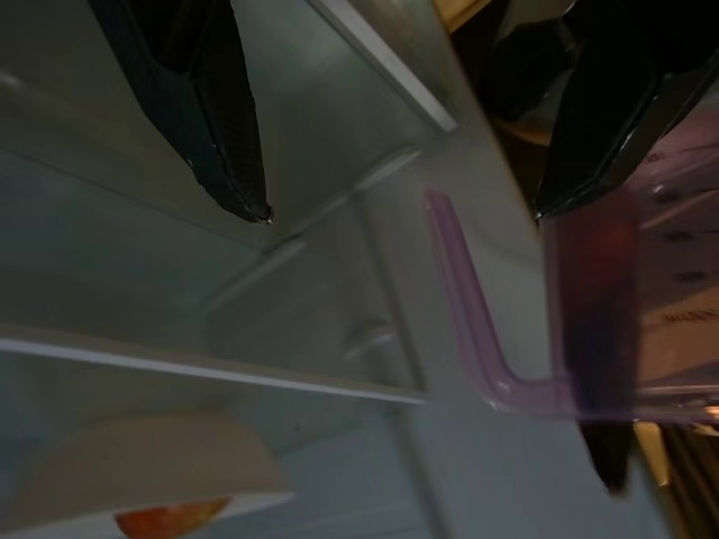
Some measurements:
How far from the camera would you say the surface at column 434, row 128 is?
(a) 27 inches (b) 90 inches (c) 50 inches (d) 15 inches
(d)
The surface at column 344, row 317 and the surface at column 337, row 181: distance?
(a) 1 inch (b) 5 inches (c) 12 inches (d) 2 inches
(b)
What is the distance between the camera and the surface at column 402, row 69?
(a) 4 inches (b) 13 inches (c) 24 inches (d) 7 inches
(b)
